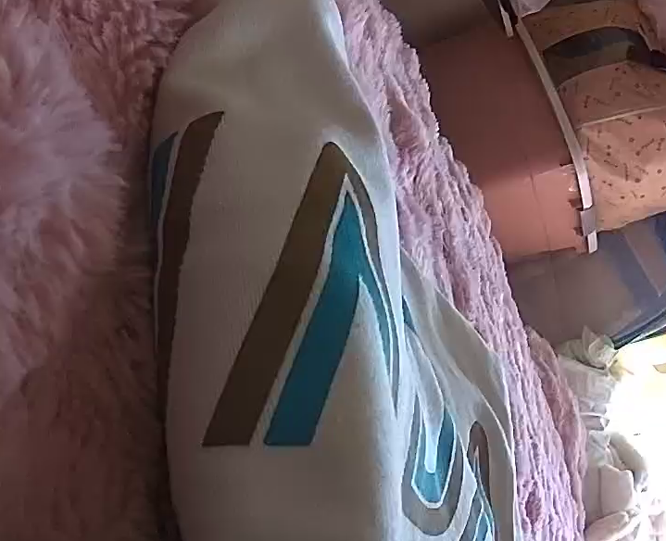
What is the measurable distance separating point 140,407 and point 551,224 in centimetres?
165.3

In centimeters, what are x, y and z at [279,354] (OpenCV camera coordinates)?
(-0.9, 1.3, 10.9)

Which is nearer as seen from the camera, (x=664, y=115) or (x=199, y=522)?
(x=199, y=522)

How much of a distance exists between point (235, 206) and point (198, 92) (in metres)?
0.031

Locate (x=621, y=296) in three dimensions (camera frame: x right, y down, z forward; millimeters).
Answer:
(776, 48, 1746)

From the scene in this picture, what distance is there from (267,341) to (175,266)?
2.1 centimetres

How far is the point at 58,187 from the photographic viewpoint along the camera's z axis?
111mm

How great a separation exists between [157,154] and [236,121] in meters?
0.017

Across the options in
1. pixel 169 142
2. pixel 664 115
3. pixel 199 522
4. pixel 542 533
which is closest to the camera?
pixel 199 522

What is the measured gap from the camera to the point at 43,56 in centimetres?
11.6

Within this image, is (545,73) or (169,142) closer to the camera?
(169,142)

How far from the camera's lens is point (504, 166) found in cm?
154.0

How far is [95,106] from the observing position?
12.8cm

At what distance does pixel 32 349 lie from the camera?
0.098m

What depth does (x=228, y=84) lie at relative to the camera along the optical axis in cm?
13.7

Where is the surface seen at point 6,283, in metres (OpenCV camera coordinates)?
(-0.048, 0.000, 0.094)

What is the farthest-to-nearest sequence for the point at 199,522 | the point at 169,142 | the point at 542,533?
1. the point at 542,533
2. the point at 169,142
3. the point at 199,522

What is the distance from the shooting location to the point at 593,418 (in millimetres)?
1614

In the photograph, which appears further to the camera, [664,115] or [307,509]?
[664,115]

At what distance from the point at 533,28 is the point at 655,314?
0.811 m

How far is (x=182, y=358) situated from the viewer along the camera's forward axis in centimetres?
10.9

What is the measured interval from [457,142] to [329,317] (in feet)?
5.168

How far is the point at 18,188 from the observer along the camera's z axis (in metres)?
0.101
